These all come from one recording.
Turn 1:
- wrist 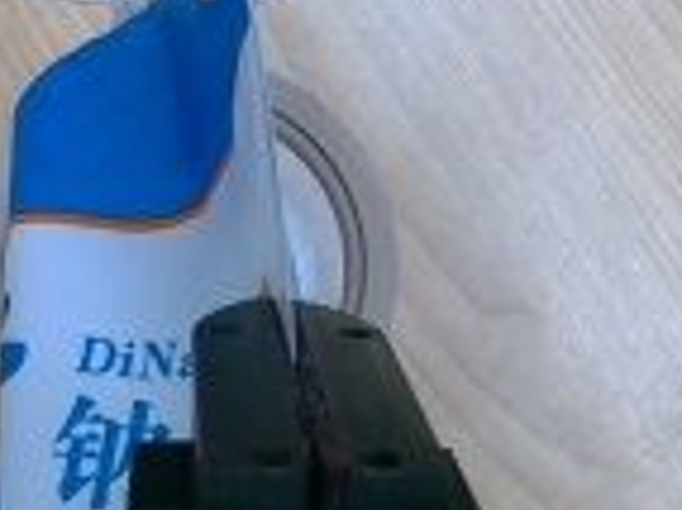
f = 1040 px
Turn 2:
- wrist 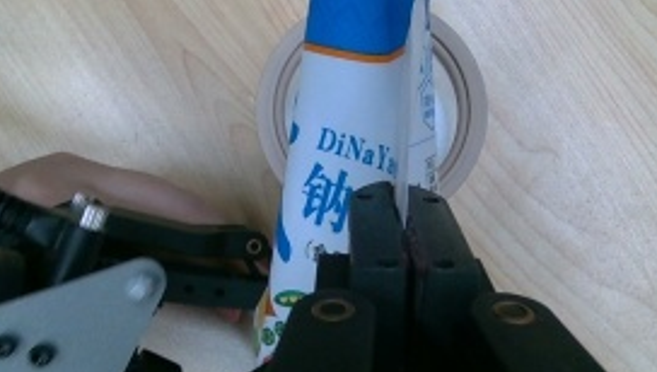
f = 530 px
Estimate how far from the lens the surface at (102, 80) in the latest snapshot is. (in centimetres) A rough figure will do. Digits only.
28
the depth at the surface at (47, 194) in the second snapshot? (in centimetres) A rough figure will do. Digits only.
19
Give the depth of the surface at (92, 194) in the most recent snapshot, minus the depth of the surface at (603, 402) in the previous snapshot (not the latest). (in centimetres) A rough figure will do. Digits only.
-10
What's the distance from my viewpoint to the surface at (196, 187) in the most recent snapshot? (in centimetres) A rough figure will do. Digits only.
27
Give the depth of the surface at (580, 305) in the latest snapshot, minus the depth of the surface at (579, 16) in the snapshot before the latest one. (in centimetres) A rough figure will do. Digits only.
-4
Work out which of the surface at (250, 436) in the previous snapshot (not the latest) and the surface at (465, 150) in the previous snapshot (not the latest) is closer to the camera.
surface at (250, 436) in the previous snapshot (not the latest)
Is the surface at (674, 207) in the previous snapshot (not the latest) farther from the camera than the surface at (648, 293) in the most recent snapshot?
Yes.
